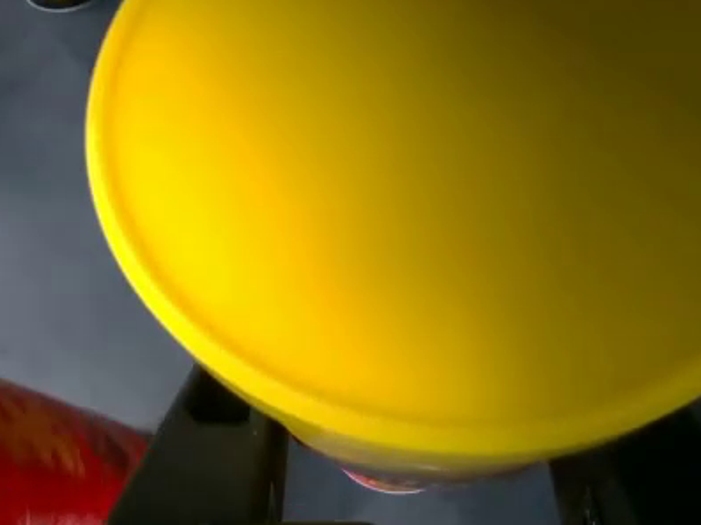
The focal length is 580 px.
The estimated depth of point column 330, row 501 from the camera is 10.0 in.
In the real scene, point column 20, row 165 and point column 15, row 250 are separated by 2.3 in, point to point.
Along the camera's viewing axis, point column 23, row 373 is 11.4 in out.
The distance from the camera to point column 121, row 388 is 11.2 in.
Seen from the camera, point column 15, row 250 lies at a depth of 12.7 in.
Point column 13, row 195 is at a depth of 13.4 in.
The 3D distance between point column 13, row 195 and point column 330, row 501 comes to 9.8 in.
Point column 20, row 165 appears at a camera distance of 13.7 in.
